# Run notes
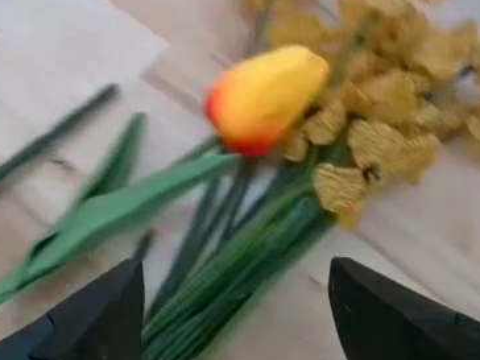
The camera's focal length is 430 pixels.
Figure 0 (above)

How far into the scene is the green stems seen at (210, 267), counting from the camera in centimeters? The camera is 15.9 centimeters from the green stems seen at (210, 267).
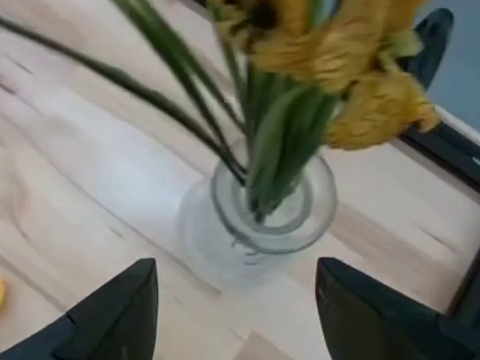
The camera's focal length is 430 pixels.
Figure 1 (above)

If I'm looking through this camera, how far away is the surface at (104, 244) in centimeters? 28.2 centimeters, roughly.
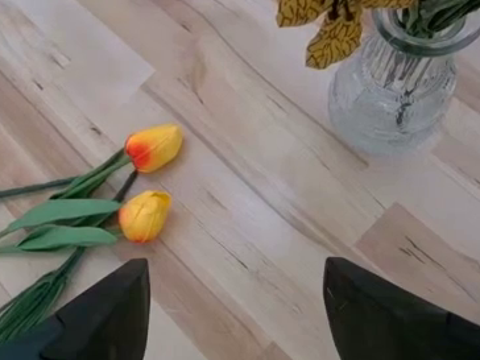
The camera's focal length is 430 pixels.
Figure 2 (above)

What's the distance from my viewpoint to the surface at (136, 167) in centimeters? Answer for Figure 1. I'd say 30.1 centimeters.
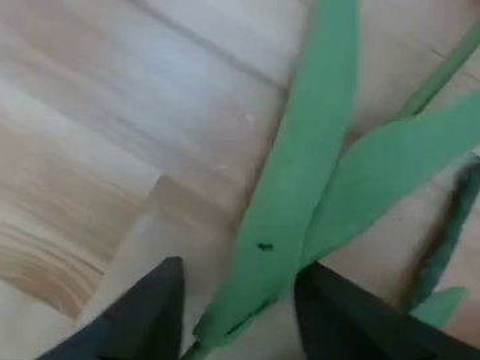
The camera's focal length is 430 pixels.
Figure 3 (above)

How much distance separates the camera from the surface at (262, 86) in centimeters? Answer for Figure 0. Roughly 15.1 centimeters.
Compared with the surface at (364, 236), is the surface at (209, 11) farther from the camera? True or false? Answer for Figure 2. true
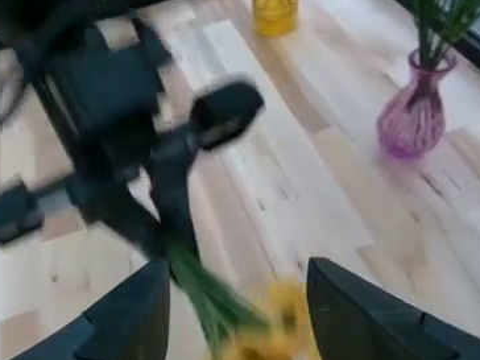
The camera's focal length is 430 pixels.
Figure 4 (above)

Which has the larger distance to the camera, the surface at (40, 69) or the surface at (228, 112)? I think the surface at (228, 112).
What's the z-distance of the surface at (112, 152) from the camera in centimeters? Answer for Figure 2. 35.1 centimeters or so.
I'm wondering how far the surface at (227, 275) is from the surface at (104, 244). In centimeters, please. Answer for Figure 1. Around 8.6 centimeters.
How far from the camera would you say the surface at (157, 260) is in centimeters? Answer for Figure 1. Roughly 28.5 centimeters.
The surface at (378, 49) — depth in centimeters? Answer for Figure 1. About 7.3 centimeters.
